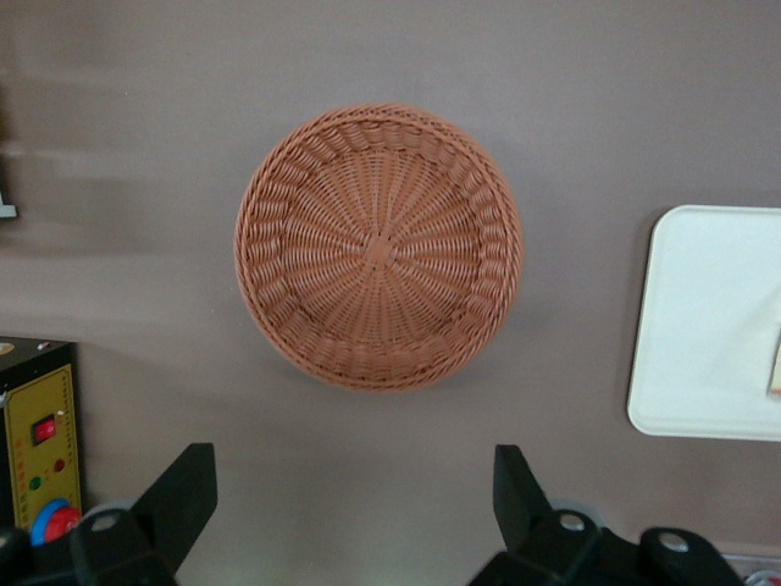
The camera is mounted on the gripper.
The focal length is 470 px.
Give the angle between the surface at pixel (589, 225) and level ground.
About 0 degrees

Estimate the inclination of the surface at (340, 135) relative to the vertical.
About 29 degrees

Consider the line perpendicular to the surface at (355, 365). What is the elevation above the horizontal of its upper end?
About 39 degrees

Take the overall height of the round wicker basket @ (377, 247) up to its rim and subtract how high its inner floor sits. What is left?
About 4.9cm

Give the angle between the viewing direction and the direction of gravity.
About 11 degrees

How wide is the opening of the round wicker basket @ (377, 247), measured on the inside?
About 27.3cm

